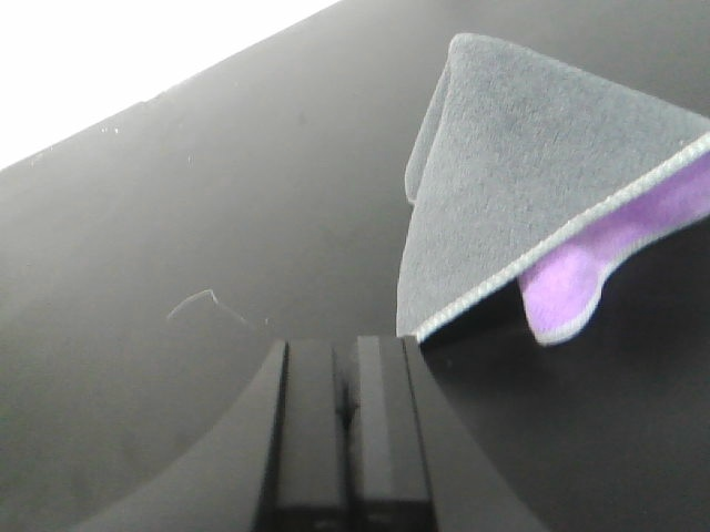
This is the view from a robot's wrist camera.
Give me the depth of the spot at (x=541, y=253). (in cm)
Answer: I'd estimate 21.7 cm.
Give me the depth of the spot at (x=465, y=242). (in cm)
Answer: I'd estimate 23.6 cm.
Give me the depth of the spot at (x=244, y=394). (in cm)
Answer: I'd estimate 9.1 cm.
